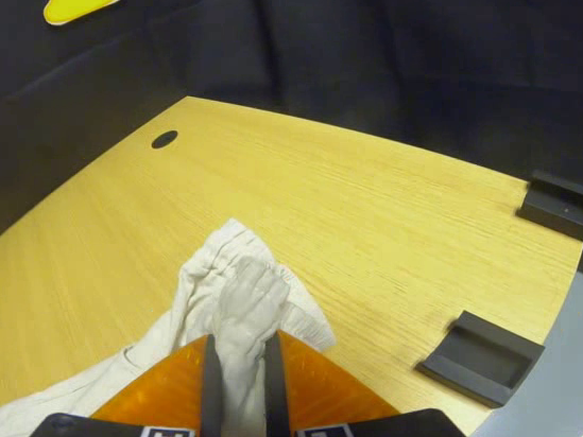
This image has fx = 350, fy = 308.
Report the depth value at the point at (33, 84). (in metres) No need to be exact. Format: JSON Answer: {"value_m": 0.42}
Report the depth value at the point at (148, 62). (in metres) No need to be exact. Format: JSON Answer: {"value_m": 0.59}
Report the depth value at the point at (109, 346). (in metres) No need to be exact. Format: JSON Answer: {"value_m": 0.28}
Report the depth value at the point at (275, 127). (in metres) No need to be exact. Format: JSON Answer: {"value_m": 0.49}
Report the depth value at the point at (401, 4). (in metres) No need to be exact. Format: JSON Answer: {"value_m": 0.49}
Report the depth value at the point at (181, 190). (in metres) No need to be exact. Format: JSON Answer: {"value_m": 0.44}
